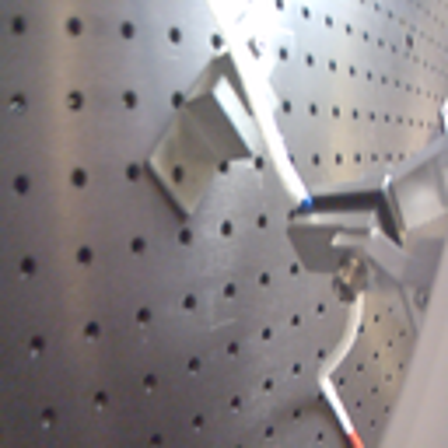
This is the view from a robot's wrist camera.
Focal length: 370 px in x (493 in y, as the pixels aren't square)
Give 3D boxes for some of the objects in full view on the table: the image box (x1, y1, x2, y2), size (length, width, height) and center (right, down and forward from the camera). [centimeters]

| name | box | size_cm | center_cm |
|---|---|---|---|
| metal angle bracket | [147, 56, 262, 217] | [5.2, 3.0, 2.9] | [-0.6, -3.1, 16.8] |

